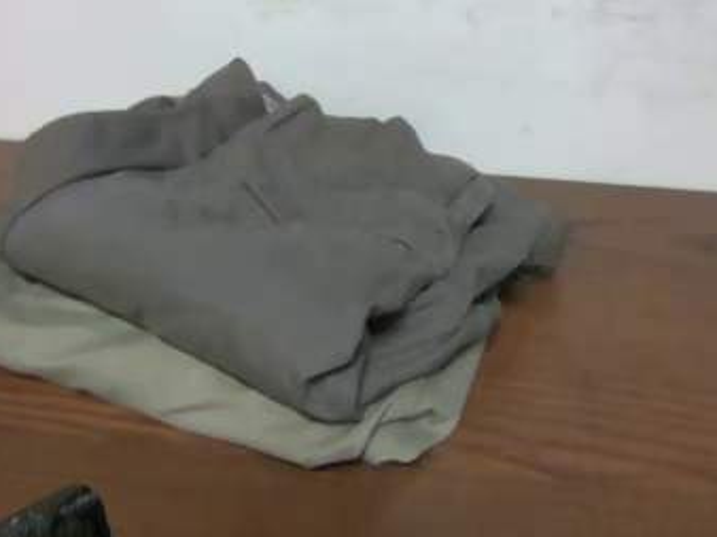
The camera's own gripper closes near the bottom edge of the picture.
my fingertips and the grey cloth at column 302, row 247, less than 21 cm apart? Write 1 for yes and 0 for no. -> 0
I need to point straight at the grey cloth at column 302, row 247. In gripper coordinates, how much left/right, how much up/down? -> left by 6.8 cm / down by 6.8 cm
